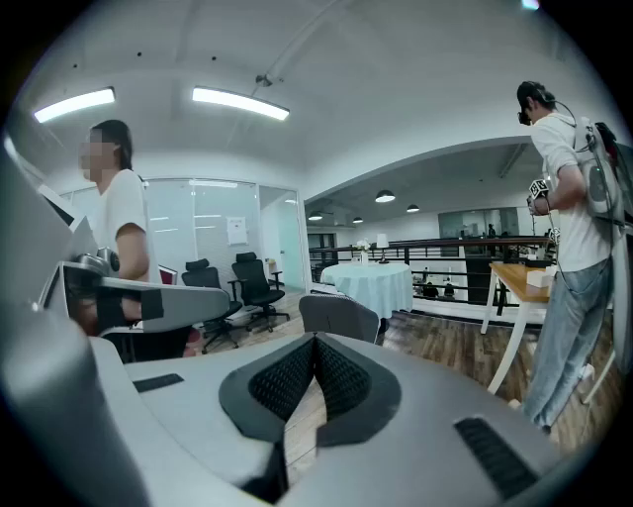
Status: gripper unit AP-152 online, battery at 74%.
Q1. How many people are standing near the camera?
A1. Two

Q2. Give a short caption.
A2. Gripper view of two people in an office

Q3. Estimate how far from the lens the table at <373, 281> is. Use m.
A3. 1.22

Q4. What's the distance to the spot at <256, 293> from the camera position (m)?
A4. 2.13

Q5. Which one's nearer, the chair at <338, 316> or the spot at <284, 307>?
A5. chair at <338, 316>

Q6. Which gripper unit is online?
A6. AP-152

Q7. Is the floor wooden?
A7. Yes, it looks wooden

